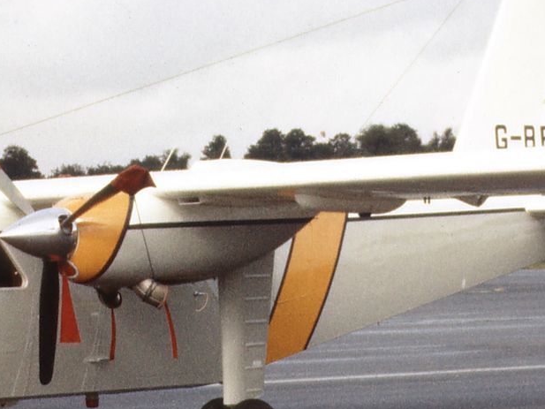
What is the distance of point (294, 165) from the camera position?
43.2ft

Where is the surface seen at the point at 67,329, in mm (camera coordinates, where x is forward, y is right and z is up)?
(13316, -1860, -1139)

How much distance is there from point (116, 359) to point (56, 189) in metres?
1.69

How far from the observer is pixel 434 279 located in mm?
16008

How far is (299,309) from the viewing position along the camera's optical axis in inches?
590

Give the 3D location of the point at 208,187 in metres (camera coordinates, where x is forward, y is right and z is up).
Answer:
(12.50, -0.54, 0.14)

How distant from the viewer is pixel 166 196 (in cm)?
1280

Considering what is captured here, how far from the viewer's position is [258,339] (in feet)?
45.2

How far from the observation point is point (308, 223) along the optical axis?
1483 centimetres

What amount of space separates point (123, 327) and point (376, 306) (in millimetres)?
3186

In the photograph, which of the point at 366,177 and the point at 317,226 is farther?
the point at 317,226

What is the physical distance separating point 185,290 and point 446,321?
1984cm

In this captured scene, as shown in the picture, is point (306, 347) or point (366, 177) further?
point (306, 347)

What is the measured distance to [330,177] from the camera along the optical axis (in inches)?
486

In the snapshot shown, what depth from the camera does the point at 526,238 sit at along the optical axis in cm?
1658

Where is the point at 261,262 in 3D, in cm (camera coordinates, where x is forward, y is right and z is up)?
(1392, -10, -55)

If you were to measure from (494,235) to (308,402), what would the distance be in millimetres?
3266

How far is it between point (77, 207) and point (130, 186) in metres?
0.48

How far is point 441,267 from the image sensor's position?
16.0m

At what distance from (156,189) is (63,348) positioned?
1.78 meters
